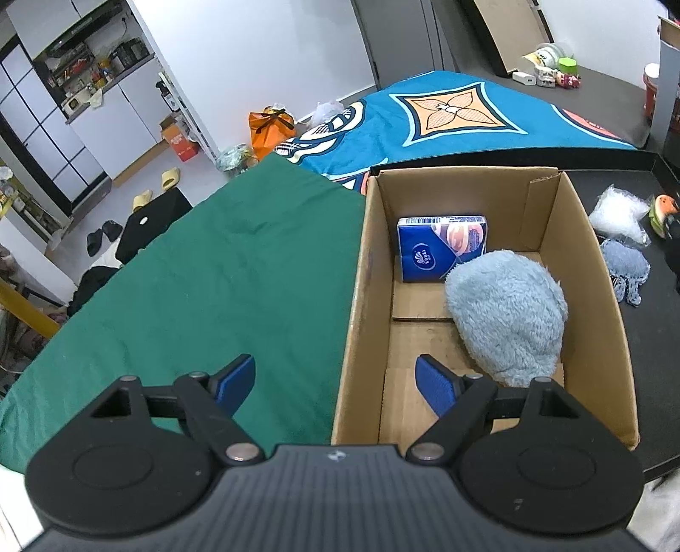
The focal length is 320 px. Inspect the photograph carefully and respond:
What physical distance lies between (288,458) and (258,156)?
1360mm

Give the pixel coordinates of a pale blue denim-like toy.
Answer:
(627, 267)

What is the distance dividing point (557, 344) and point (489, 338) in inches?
1.85

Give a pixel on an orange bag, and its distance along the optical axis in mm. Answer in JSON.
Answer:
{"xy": [270, 127], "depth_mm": 1162}

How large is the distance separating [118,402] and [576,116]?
1.965ft

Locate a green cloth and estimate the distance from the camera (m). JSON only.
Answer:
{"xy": [204, 288], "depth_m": 0.375}

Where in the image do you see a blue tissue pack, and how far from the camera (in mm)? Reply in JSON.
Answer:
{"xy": [442, 246], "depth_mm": 239}

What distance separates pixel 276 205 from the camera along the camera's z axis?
1.381 ft

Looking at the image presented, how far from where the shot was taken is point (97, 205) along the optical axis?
203.6cm

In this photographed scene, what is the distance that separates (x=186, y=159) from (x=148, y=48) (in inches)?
46.81

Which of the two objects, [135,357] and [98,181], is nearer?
[135,357]

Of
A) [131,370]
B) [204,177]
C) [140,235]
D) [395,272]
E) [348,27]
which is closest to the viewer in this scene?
[395,272]

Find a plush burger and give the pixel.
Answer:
[663,210]

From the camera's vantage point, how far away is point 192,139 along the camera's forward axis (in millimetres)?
1650

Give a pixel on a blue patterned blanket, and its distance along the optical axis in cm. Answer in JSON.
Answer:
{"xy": [446, 114], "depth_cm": 42.7}

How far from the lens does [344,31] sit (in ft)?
3.881

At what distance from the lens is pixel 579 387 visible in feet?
0.509

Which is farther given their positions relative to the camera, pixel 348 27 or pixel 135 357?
pixel 348 27

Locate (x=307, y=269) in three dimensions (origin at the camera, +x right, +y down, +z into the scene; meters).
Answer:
(-0.030, -0.015, 0.340)

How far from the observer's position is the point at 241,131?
4.188 ft

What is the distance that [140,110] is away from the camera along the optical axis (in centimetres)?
177.9

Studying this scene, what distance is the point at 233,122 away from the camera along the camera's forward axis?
1.231 meters

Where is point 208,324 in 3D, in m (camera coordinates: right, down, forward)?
(-0.144, 0.047, 0.340)
